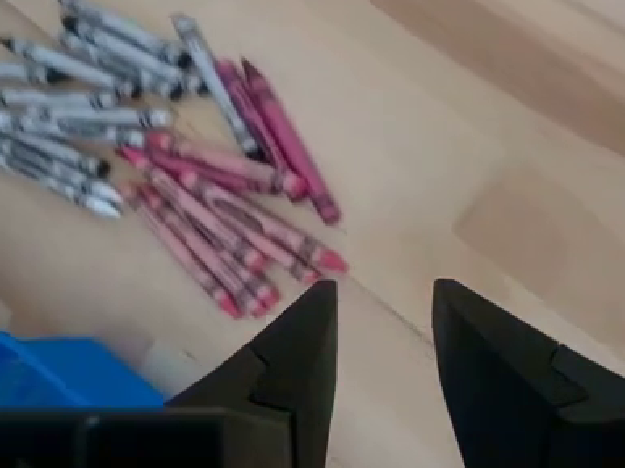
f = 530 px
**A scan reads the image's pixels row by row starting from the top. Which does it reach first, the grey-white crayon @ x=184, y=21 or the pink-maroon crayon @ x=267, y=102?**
the grey-white crayon

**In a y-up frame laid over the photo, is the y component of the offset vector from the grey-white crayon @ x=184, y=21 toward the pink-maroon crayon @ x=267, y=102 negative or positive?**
negative

